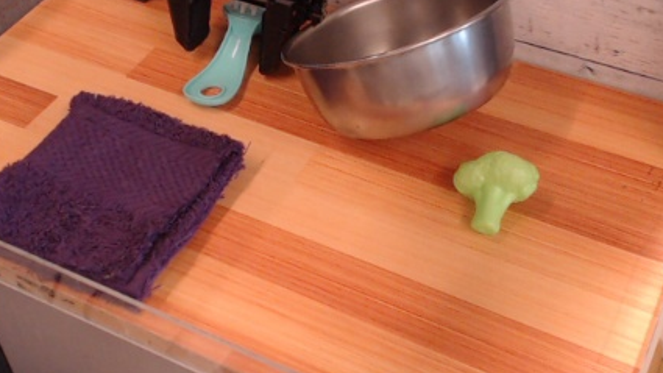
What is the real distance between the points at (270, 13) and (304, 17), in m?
0.02
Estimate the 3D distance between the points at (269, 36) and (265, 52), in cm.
1.1
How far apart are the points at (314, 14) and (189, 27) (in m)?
0.07
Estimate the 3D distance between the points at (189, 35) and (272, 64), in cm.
5.2
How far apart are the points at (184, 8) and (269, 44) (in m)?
0.05
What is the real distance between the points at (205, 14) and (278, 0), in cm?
6.8
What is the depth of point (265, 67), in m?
0.53
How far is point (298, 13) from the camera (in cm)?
51.1
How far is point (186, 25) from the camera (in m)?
0.53
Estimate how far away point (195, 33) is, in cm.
54.7
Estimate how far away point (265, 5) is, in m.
0.51
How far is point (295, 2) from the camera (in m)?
0.50
